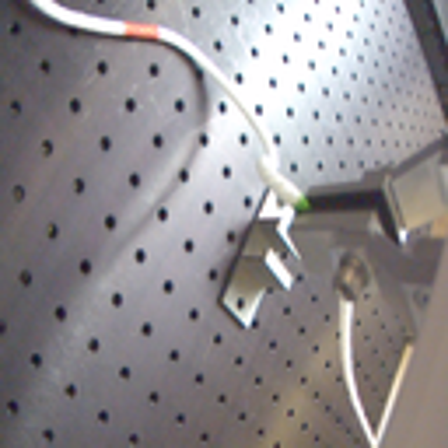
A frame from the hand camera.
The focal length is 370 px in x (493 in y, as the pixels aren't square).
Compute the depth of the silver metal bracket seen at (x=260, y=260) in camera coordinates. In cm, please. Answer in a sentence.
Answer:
From the viewpoint of this photo, the silver metal bracket seen at (x=260, y=260) is 24.5 cm away.
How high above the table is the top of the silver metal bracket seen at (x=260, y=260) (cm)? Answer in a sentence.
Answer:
Measured up from the table, the highest point of the silver metal bracket seen at (x=260, y=260) is at 2.9 cm.
